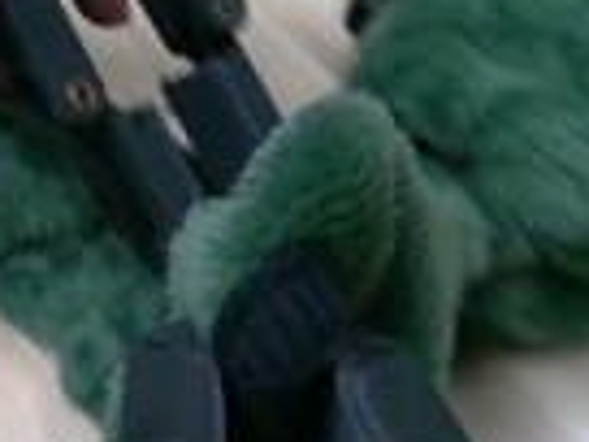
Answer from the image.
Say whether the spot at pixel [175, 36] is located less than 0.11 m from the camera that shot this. No
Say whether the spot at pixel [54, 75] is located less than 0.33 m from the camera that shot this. Yes
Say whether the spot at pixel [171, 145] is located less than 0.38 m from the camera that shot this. Yes
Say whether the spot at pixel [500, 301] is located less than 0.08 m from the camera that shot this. No
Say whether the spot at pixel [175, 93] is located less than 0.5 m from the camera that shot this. Yes
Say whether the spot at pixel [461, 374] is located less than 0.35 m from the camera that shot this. Yes
